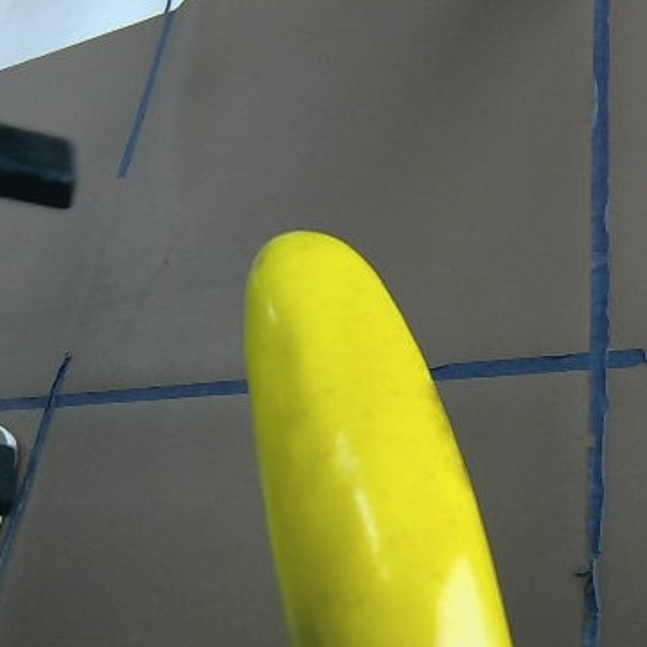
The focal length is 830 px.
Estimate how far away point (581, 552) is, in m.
0.397
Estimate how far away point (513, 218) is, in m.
0.499
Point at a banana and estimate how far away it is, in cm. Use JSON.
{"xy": [392, 606], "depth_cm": 12.7}
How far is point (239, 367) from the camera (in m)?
0.550
